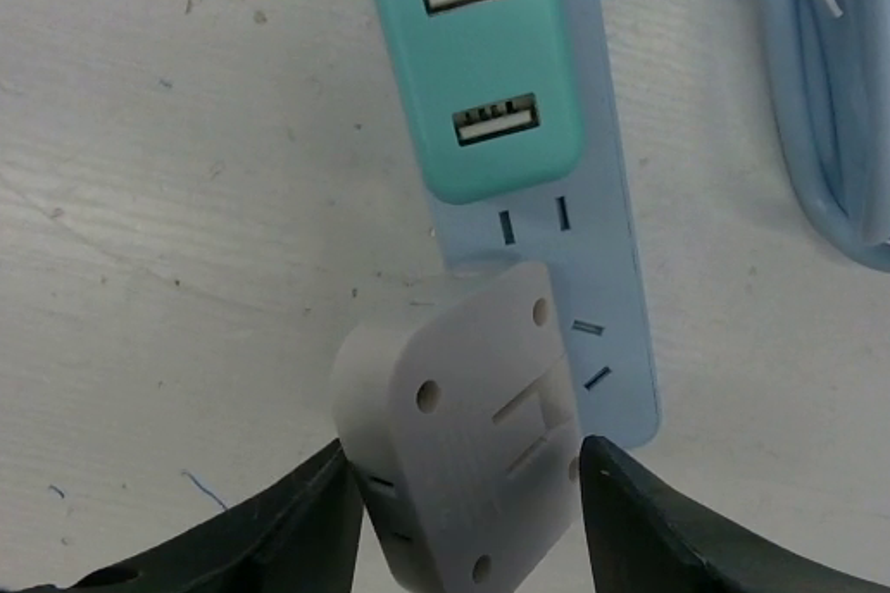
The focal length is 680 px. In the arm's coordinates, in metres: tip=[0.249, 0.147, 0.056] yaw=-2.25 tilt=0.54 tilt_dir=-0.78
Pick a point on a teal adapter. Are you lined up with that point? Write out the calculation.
Teal adapter: pixel (473, 19)
Where the gripper would land: (471, 452)
Error right in the image ≈ -0.001 m
Error up in the image ≈ 0.082 m
Image right, in the arm's axes = (cos(yaw), sin(yaw)) = (cos(-2.25), sin(-2.25)) = (-0.628, -0.778)
Image up, in the arm's axes = (-sin(yaw), cos(yaw)) = (0.778, -0.628)
Move = error right · image right + error up · image up = -0.001 · (-0.628, -0.778) + 0.082 · (0.778, -0.628) = (0.064, -0.051) m
Goal = tip + move = (0.249, 0.147) + (0.064, -0.051) = (0.313, 0.096) m
Length of the move = √(0.064² + (-0.051)²) = 0.082 m
Lined up (within 0.02 m)? 0.082 ≥ 0.02, so no
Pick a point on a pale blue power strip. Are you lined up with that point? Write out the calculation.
Pale blue power strip: pixel (570, 223)
Where the gripper would land: (471, 452)
Error right in the image ≈ 0.024 m
Error up in the image ≈ 0.047 m
Image right, in the arm's axes = (cos(yaw), sin(yaw)) = (cos(-2.25), sin(-2.25)) = (-0.628, -0.778)
Image up, in the arm's axes = (-sin(yaw), cos(yaw)) = (0.778, -0.628)
Move = error right · image right + error up · image up = 0.024 · (-0.628, -0.778) + 0.047 · (0.778, -0.628) = (0.021, -0.048) m
Goal = tip + move = (0.249, 0.147) + (0.021, -0.048) = (0.270, 0.099) m
Length of the move = √(0.021² + (-0.048)²) = 0.052 m
Lined up (within 0.02 m)? 0.052 ≥ 0.02, so no
